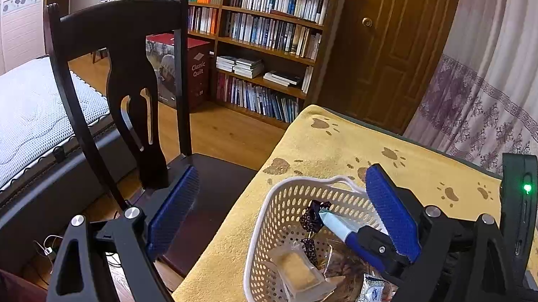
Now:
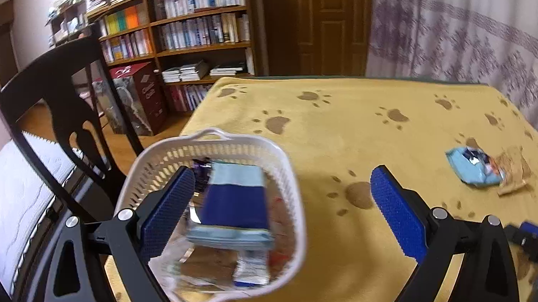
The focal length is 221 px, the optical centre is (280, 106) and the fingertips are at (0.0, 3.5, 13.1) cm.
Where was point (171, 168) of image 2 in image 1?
[293, 205]
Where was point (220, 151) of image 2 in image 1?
[342, 199]
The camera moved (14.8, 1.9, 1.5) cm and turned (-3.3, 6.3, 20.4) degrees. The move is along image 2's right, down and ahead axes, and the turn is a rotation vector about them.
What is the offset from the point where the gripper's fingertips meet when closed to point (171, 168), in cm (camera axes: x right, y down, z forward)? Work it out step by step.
Match in image 1: (293, 205)
Lens distortion: too large to triangulate
Depth by eye ≈ 22.8 cm
Right of the camera ≈ -12.7 cm
Down from the camera ≈ 7.3 cm
Offset = (right, down, depth) - fingertips = (-12.7, 7.3, 22.8) - (0.0, 3.5, 13.1) = (-12.7, 3.8, 9.7) cm
Would the fingertips close on that exact spot? no
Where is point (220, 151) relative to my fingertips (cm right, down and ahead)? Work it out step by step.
Match in image 1: (342, 199)
Lens distortion: too large to triangulate
Depth by eye ≈ 23.7 cm
Right of the camera ≈ -6.8 cm
Down from the camera ≈ 5.0 cm
Offset = (right, down, depth) - fingertips = (-6.8, 5.0, 23.7) - (0.0, 3.5, 13.1) = (-6.8, 1.5, 10.6) cm
Would the fingertips close on that exact spot? no
